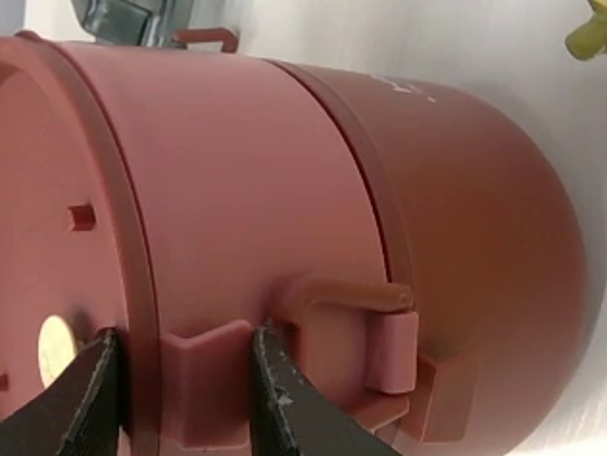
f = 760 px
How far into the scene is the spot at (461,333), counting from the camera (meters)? 0.195m.
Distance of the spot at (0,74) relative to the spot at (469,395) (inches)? 5.7in.
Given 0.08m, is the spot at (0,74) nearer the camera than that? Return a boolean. False
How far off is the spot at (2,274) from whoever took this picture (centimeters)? 22.3cm.
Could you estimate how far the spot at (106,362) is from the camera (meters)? 0.123m.
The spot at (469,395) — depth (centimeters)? 18.7cm.
